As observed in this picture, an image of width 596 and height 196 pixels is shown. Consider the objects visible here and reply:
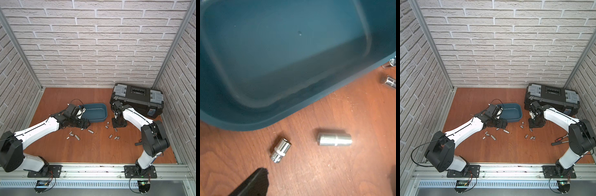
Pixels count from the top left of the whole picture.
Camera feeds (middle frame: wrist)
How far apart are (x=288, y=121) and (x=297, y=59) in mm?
80

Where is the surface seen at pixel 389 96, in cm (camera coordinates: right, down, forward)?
(16.0, -0.1, 21.3)

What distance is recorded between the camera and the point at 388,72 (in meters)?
0.21

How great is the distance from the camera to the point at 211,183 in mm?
189

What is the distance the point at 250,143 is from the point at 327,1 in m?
0.21

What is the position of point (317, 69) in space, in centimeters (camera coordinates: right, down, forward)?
(2.8, -3.8, 19.5)

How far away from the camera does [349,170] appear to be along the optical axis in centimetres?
20.6

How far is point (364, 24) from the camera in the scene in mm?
203

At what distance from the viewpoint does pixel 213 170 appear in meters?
0.19

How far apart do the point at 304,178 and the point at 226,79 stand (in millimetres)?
154

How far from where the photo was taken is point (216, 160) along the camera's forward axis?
189 mm

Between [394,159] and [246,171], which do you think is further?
[394,159]

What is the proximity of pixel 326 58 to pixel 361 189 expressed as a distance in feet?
0.66

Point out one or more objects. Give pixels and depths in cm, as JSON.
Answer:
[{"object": "knurled socket", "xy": [281, 150], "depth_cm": 18.1}, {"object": "long socket", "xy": [335, 138], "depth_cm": 18.7}]

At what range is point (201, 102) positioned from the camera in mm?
133

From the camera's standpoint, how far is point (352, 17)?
0.660ft

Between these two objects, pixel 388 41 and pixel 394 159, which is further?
pixel 394 159
